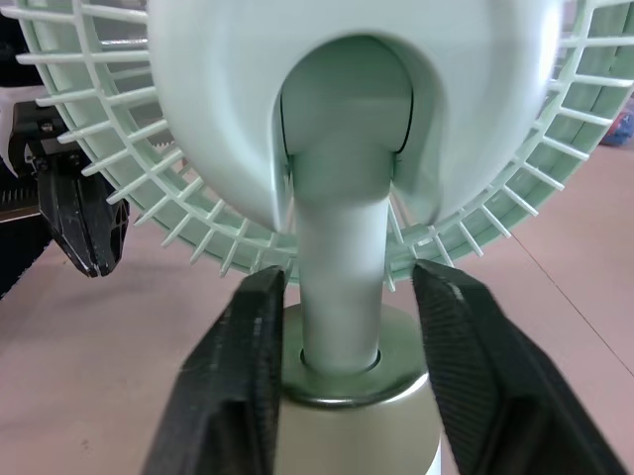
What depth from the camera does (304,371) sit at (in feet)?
0.335

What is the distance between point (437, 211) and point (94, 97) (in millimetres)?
80

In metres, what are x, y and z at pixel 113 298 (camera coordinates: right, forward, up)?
(-0.141, 0.263, -0.041)

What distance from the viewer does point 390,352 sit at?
0.354 ft

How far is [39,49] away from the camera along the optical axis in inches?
3.26

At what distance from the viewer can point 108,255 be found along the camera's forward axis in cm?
14.9

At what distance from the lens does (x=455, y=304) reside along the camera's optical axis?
0.071 meters

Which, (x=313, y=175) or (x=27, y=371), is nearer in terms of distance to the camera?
(x=313, y=175)

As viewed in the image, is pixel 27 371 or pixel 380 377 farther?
pixel 27 371

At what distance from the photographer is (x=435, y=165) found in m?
0.063

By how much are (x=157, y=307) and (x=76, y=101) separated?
19.3cm

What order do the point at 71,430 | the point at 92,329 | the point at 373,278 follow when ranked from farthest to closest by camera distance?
the point at 92,329
the point at 71,430
the point at 373,278

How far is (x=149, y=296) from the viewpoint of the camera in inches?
10.41

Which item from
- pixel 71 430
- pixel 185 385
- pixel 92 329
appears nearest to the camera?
pixel 185 385

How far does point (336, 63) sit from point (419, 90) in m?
0.014

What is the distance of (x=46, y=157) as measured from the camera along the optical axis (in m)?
0.174

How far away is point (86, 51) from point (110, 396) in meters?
0.182

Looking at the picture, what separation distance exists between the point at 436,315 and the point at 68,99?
0.303ft

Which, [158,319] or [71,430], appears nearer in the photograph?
[71,430]

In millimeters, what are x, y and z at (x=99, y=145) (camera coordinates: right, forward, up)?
(-52, 91, 22)

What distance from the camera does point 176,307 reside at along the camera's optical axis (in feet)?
0.839

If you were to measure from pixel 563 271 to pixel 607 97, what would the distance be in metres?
0.228

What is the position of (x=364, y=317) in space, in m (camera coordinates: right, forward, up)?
(0.011, 0.094, -0.019)
